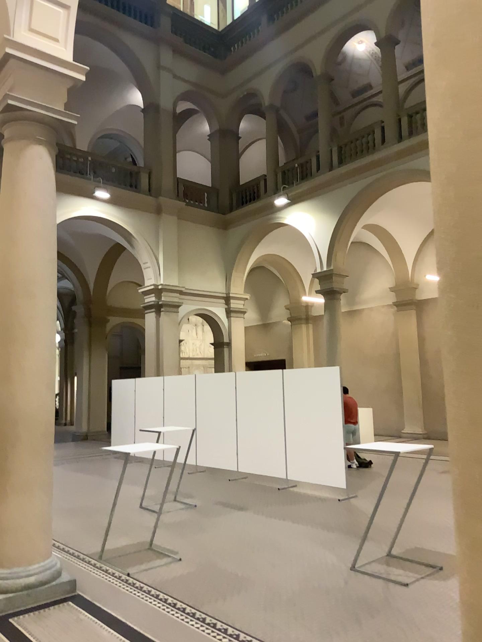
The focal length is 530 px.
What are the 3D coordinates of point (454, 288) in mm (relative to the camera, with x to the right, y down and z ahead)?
(596, -71, 1484)

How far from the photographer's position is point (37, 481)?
4504 mm

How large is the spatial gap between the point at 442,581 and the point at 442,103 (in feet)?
13.6

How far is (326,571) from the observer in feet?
15.4

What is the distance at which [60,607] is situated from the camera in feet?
13.3

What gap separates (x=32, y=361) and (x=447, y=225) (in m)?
3.89

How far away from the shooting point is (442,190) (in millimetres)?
1575

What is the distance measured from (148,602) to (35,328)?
2.40 m

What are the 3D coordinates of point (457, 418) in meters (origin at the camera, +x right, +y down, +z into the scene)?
(0.59, 0.29, 1.46)

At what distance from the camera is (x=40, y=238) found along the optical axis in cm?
480

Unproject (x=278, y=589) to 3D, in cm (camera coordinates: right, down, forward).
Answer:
(31, 224, 434)

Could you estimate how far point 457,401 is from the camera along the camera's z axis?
1.46m

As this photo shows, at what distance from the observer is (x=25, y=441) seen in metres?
4.45

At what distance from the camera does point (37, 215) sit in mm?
4809

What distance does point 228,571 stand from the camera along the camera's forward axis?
4.68 metres
